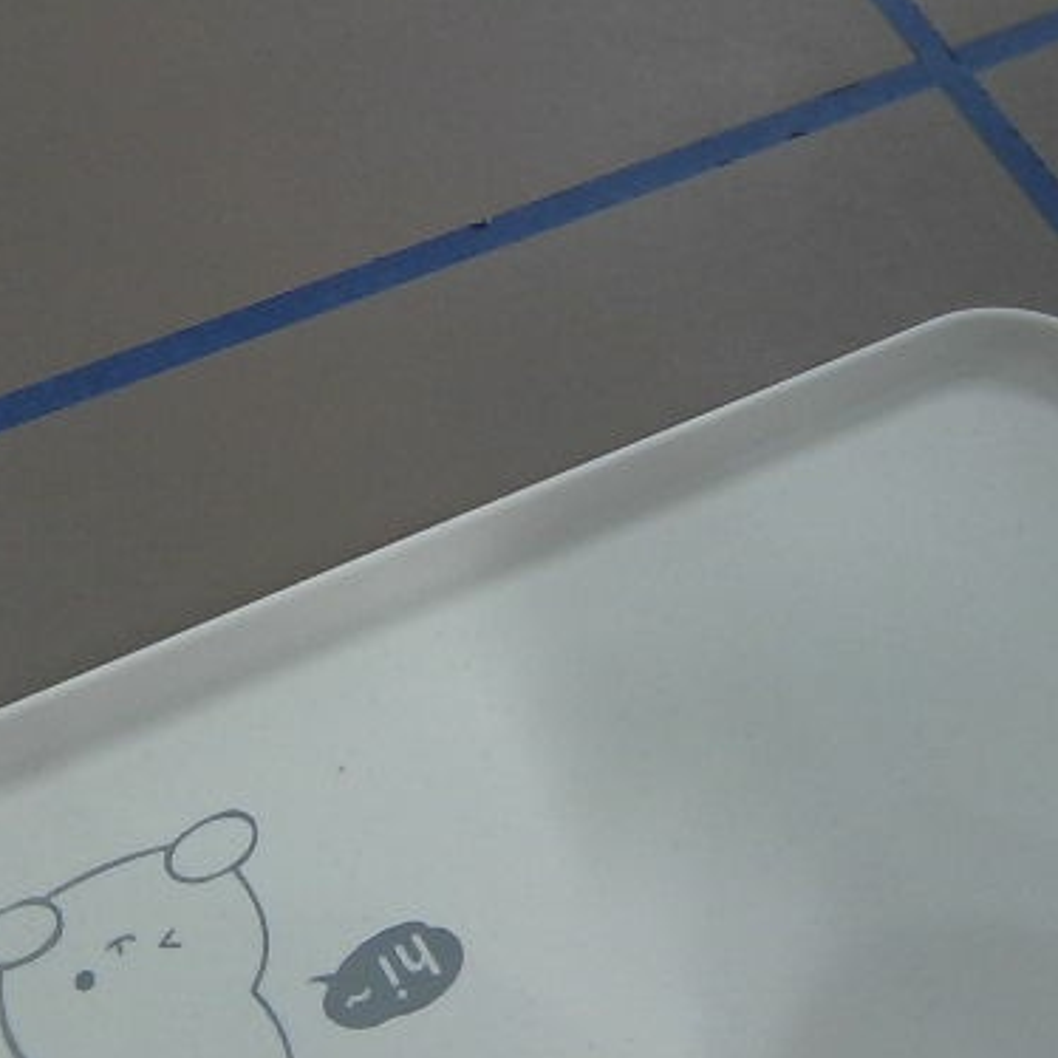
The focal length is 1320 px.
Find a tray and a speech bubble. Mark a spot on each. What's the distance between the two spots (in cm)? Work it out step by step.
Tray: at (875, 751), depth: about 27.1 cm
Speech bubble: at (408, 963), depth: about 25.6 cm
Offset in the image plane: about 10.3 cm
Depth offset = 27.1 - 25.6 = 1.5 cm
Total distance = sqrt(offset in the image plane^2 + depth offset^2) = sqrt(10.3^2 + 1.5^2) = 10.4 cm
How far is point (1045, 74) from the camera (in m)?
0.349
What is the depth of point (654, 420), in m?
0.308
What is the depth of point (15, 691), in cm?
28.4
